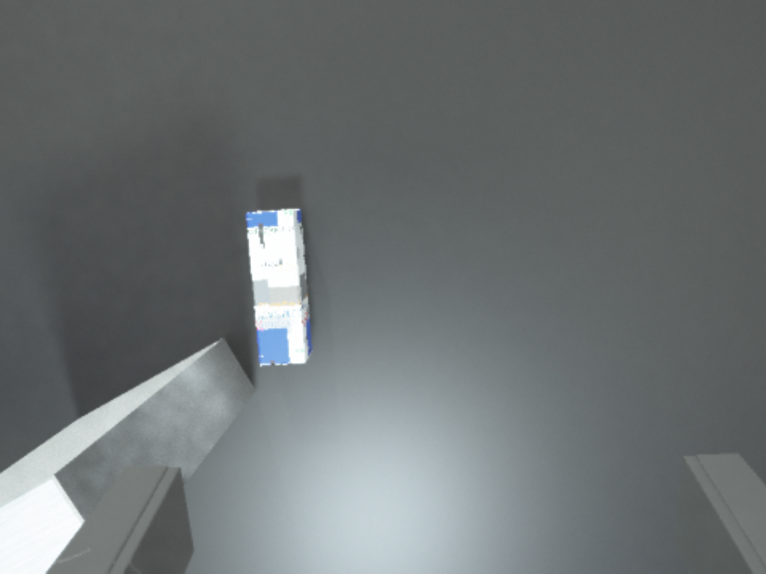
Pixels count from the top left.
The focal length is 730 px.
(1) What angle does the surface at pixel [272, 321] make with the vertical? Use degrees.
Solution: 90 degrees
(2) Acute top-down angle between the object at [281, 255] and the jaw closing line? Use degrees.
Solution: 88 degrees
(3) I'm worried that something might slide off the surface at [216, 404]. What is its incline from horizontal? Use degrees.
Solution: 90 degrees
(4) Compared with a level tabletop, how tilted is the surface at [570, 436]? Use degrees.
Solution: 0 degrees
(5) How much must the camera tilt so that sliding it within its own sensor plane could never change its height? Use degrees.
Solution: 8 degrees
